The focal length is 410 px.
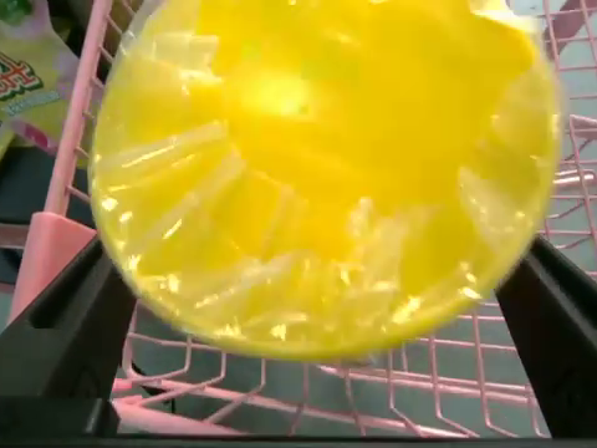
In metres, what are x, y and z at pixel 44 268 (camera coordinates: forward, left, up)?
(0.166, 0.106, -0.019)

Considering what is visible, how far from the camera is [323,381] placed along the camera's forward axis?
80.2cm

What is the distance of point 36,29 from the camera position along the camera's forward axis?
0.954 ft

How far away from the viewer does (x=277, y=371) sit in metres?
0.826

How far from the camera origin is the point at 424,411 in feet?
2.460

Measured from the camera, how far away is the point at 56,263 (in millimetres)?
170

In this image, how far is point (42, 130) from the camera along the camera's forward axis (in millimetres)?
381

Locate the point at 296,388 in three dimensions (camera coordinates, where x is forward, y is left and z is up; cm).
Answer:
(80.9, 0.5, -32.7)

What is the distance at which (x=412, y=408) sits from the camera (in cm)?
75.5

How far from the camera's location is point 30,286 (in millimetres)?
162

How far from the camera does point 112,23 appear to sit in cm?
22.5
